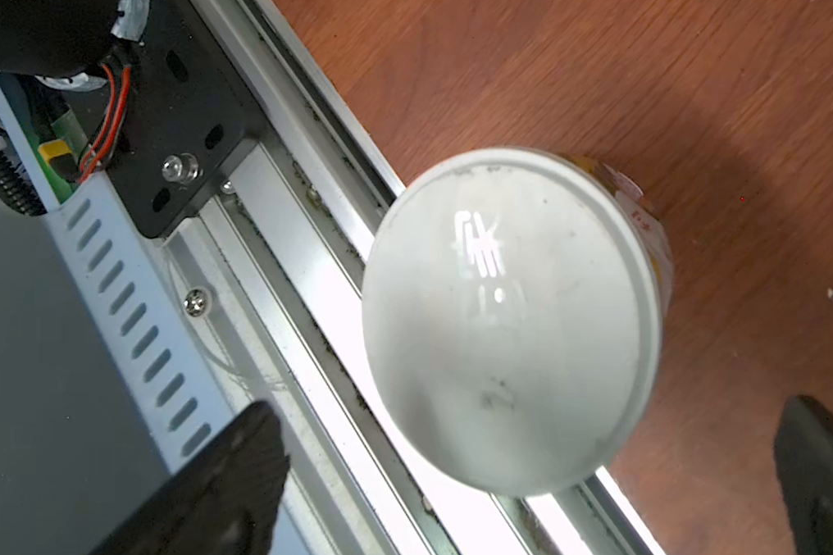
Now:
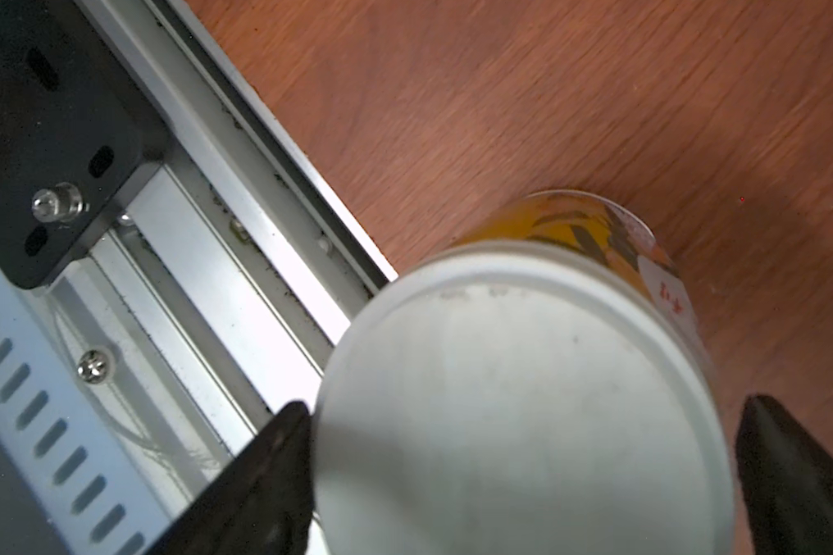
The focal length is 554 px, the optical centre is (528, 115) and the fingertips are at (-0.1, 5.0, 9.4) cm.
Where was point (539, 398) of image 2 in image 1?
[519, 242]
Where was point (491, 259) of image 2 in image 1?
[491, 151]
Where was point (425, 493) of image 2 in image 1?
[439, 315]
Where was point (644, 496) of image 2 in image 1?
[591, 314]
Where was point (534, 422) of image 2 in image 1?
[515, 260]
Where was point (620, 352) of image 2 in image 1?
[575, 209]
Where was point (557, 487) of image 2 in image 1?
[531, 308]
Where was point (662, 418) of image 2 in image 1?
[604, 256]
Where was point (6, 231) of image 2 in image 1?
[140, 192]
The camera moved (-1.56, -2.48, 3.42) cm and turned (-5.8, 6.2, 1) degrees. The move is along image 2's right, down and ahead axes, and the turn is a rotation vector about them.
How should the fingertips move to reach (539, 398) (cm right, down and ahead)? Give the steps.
Match in image 1: (519, 242)
Lens distortion: small
Without the rotation = (519, 242) rotated by (5.8, -6.2, -1) degrees = (461, 185)
Shift in y = 185 - 398 = -213 px
Pixels from centre = 185 - 115 = 70 px
Depth = (focal length * move down - pixels from centre * move ahead) / shift = (554 * (-2.48) - 70 * 3.42) / (-213) = (-1373.92 - 239.4) / (-213) = -1613.32 / (-213) = 7.6 cm
Right of the camera ≈ 0.1 cm
Down from the camera ≈ 3.6 cm
Offset = (right, down, depth) - fingertips = (0.1, 3.6, 7.6) - (-0.1, 5.0, 9.4) = (0.2, -1.4, -1.8) cm
If I closed now, would that point be between the fingertips? no
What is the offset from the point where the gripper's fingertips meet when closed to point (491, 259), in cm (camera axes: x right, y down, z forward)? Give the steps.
Match in image 1: (491, 151)
Lens distortion: small
Without the rotation = (491, 151) rotated by (5.8, -6.2, -1) degrees = (430, 96)
Shift in y = 96 - 259 = -163 px
Pixels from centre = 96 - 115 = -19 px
Depth = (focal length * move down - pixels from centre * move ahead) / shift = (554 * (-2.48) - (-19) * 3.42) / (-163) = (-1373.92 - (-64.98)) / (-163) = -1308.94 / (-163) = 8.0 cm
Right of the camera ≈ -0.5 cm
Down from the camera ≈ 1.9 cm
Offset = (right, down, depth) - fingertips = (-0.5, 1.9, 8.0) - (-0.1, 5.0, 9.4) = (-0.4, -3.1, -1.4) cm
If I closed now, would that point be between the fingertips? no
